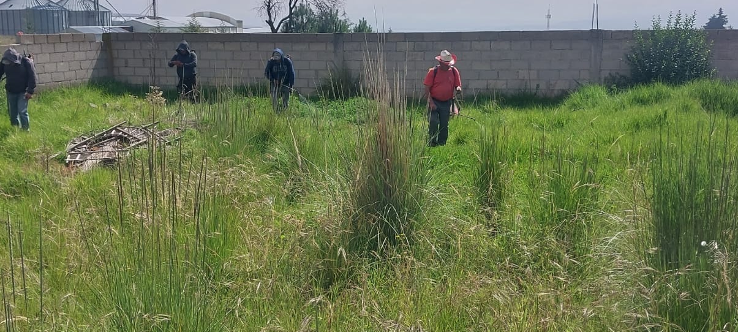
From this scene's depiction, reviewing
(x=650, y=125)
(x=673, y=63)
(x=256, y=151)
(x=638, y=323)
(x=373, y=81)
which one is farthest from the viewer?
(x=673, y=63)

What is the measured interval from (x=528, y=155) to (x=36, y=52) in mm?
10149

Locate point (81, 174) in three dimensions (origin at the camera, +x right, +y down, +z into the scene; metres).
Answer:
(-2.84, 0.08, 6.54)

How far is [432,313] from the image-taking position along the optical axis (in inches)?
130

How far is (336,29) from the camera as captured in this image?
2393 centimetres

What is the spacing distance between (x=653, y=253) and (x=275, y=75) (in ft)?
29.7

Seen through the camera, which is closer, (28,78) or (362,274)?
(362,274)

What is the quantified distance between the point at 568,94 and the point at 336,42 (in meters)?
4.79

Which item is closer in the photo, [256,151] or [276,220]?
[276,220]

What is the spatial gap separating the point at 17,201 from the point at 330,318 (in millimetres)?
4585

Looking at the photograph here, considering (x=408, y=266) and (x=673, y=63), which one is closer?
(x=408, y=266)

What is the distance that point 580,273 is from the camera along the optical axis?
403 centimetres

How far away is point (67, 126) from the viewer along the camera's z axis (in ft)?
32.9

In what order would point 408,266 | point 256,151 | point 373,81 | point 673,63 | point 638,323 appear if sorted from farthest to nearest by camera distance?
point 673,63, point 256,151, point 373,81, point 408,266, point 638,323

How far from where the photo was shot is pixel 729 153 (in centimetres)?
340

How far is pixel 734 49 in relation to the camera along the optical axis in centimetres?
1287

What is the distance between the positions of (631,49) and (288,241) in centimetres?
1080

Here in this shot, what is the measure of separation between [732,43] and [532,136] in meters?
9.28

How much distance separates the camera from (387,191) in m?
4.24

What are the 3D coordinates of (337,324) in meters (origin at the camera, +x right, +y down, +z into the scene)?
(-0.15, 0.75, 3.24)

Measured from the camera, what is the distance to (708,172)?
3.30m

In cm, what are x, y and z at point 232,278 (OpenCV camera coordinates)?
(-76, 63, 376)

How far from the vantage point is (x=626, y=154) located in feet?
19.2
